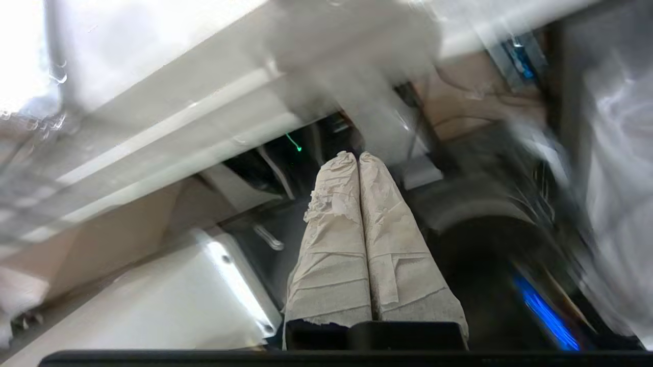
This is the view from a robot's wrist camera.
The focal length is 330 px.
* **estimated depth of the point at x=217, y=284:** 0.351 m
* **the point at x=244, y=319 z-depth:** 0.365 m
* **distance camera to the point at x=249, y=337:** 0.364 m
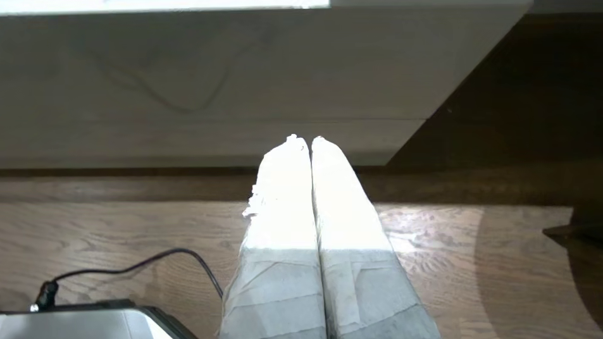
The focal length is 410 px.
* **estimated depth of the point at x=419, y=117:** 0.555 m
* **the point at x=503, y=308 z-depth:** 0.824 m
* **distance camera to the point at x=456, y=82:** 0.455 m
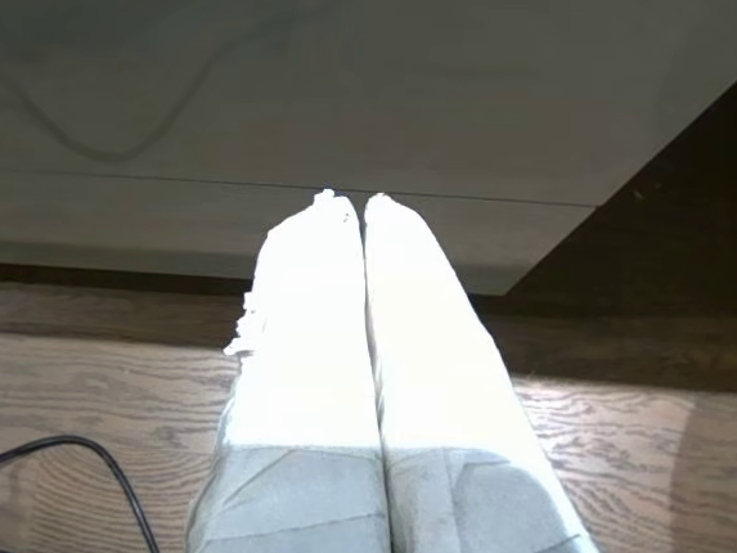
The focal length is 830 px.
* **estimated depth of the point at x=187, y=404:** 0.835 m
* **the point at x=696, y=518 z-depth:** 0.851 m
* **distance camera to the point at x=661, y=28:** 0.359 m
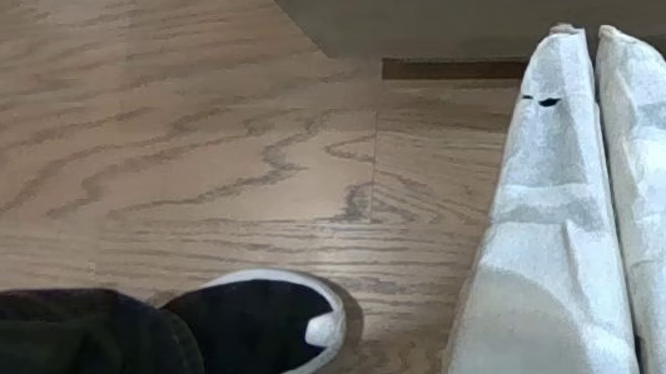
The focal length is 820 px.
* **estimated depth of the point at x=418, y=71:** 0.908 m
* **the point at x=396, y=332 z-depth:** 0.873 m
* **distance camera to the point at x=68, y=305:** 0.725 m
